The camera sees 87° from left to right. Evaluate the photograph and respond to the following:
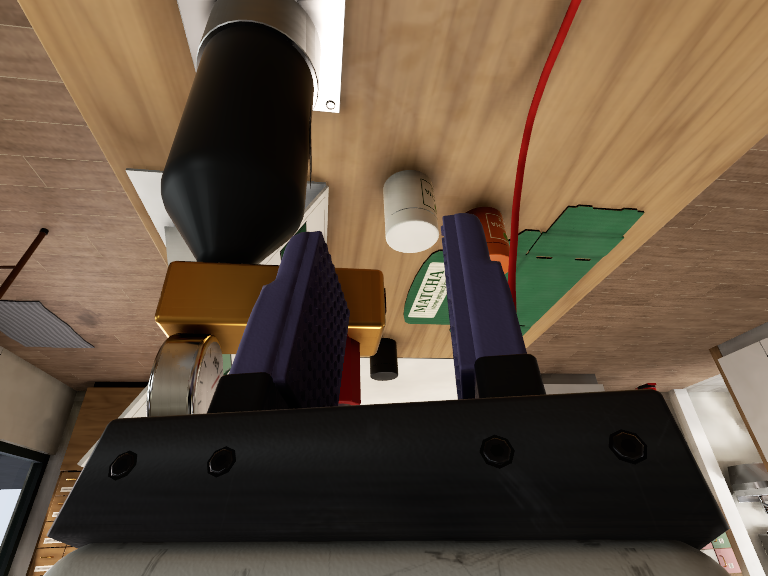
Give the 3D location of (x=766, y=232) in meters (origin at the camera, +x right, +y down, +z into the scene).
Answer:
(1.765, -0.256, 1.877)

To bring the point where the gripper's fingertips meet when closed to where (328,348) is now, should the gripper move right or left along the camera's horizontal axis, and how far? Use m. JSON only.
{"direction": "left", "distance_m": 0.018}

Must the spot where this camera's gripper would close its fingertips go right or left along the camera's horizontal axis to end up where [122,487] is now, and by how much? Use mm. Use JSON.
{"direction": "left", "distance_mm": 44}

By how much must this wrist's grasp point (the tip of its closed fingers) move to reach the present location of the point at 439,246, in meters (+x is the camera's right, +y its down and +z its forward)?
(0.069, -0.047, 0.388)

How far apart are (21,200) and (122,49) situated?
66.38 inches

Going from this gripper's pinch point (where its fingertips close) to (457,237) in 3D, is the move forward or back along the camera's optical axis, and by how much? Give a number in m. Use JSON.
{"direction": "back", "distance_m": 0.024}

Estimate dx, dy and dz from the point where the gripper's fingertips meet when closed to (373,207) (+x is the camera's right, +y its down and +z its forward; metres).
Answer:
(-0.014, -0.084, 0.321)

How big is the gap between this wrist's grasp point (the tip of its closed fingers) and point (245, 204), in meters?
0.093

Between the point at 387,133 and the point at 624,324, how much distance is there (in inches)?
112.11

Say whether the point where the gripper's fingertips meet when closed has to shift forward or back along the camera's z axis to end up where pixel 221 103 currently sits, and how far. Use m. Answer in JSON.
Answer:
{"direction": "forward", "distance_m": 0.071}

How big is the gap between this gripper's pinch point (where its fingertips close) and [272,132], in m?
0.118

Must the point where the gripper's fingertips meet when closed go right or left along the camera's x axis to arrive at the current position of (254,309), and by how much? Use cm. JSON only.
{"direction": "left", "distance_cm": 3.4}

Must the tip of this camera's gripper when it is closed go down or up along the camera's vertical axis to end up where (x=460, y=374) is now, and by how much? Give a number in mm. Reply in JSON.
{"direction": "down", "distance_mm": 23}

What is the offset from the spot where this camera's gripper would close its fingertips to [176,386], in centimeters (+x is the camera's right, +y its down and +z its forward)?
(-7.5, 4.1, 1.3)

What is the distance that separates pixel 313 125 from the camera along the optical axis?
0.358 meters

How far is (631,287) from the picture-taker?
7.450ft

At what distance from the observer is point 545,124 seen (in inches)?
14.45

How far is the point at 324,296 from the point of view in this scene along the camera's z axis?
4.59 inches

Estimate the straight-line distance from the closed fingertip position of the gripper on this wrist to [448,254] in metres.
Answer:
0.032

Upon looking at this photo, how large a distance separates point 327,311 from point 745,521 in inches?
205.32
